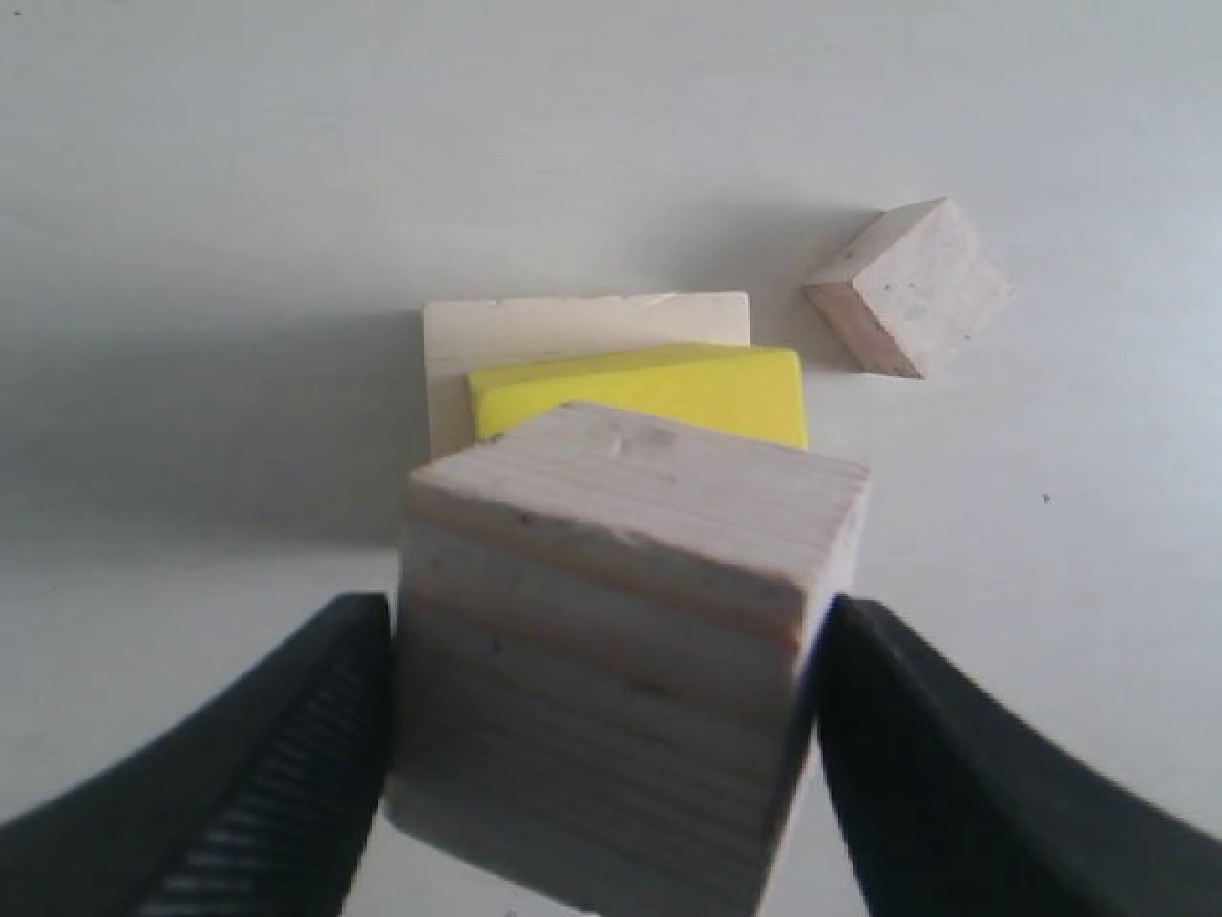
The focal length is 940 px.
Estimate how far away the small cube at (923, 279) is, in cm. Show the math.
Real size ≈ 5.2 cm
Edge pixels: (844, 343), (977, 237)
Apparent size = √((977 − 844)² + (343 − 237)²) = 170 px
Depth = focal length × real size / apparent size = 940 × 5.2 / 170 = 28.8 cm
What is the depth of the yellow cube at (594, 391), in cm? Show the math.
Real size ≈ 6.1 cm
Edge pixels: (470, 388), (800, 396)
Apparent size = √((800 − 470)² + (396 − 388)²) = 330 px
Depth = focal length × real size / apparent size = 940 × 6.1 / 330 = 17.4 cm
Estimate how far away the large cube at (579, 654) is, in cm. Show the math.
Real size ≈ 4.5 cm
Edge pixels: (401, 614), (795, 704)
Apparent size = √((795 − 401)² + (704 − 614)²) = 404 px
Depth = focal length × real size / apparent size = 940 × 4.5 / 404 = 10.5 cm
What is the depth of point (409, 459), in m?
0.30
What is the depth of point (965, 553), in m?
0.33
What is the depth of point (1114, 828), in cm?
7.1
